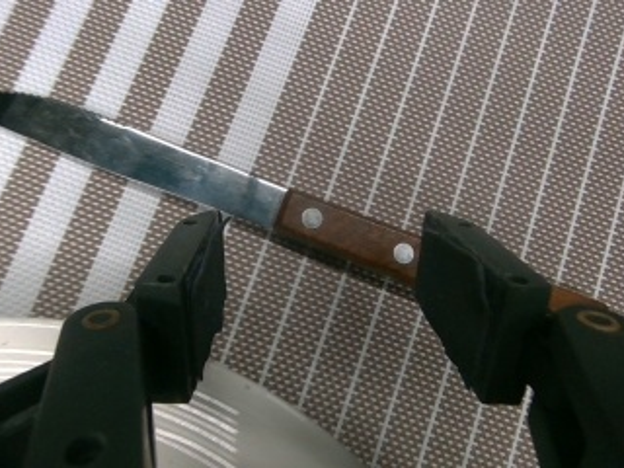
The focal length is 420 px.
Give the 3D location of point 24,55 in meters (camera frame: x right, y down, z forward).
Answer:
(-0.090, -0.056, 0.126)

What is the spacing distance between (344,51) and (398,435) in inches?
4.66

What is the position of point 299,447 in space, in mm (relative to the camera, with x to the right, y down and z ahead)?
(-3, 44, 87)

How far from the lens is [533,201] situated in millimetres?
136

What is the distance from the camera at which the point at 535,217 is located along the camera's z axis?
0.446 ft

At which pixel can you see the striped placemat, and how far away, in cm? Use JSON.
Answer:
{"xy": [478, 108], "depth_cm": 13.9}

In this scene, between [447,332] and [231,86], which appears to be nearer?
[447,332]

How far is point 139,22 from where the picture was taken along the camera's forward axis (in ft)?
0.43

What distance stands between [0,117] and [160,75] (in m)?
0.05

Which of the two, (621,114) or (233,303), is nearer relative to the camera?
(233,303)

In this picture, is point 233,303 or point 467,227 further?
point 233,303

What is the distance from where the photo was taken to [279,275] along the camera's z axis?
0.12 m

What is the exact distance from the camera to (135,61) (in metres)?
0.13

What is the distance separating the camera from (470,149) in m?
0.14

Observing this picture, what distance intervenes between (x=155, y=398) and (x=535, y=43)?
154mm

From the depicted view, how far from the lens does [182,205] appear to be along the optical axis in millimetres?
125

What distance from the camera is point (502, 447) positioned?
0.413 feet

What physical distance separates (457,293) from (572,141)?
0.09m
